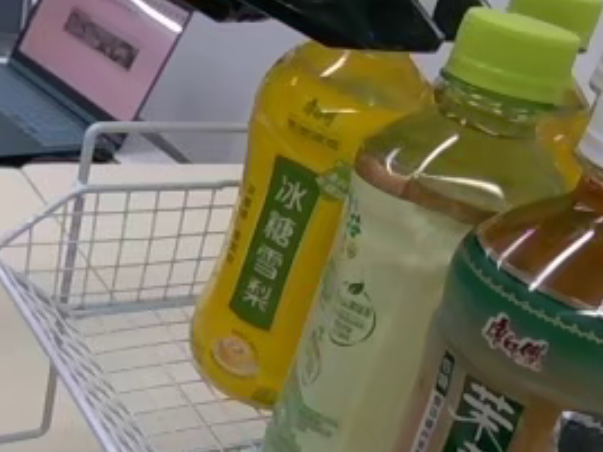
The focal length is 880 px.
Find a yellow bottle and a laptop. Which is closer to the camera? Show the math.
Yellow bottle: at (325, 97), depth ≈ 26.8 cm
Laptop: at (100, 34), depth ≈ 131.1 cm
Comparison: 26.8 < 131.1
Closer to the camera: yellow bottle
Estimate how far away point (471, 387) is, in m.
0.200
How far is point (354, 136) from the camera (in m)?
0.265
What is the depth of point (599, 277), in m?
0.183
